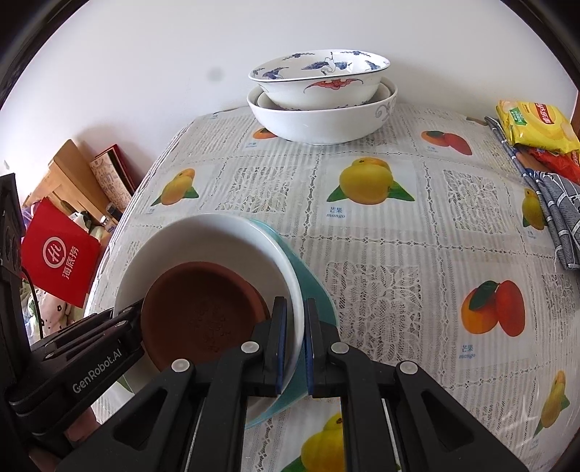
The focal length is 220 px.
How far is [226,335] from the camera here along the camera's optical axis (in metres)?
0.114

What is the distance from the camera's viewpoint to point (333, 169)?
228 millimetres

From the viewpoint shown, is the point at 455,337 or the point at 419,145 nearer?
the point at 455,337

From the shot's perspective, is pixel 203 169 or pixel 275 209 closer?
pixel 275 209

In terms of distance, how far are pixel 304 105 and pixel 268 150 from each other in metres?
0.086

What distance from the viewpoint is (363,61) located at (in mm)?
228

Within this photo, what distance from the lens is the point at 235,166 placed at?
10.59 inches

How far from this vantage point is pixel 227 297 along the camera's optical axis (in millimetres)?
118

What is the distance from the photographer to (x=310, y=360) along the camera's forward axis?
76 millimetres

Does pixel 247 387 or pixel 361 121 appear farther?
pixel 361 121

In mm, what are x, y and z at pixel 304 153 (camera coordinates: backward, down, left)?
(-259, -117, -13)

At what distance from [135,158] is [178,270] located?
0.629 metres

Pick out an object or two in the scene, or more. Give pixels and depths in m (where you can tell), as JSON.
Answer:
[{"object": "brown bowl", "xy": [199, 315], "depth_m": 0.118}, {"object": "red bag", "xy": [59, 256]}]

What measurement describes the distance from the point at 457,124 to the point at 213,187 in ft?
1.313

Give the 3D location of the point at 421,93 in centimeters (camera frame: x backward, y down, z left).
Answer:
(-28.6, -28.3, -23.2)

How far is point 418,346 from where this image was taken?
0.447 feet

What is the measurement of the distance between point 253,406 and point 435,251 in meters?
0.180

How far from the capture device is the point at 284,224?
209 millimetres
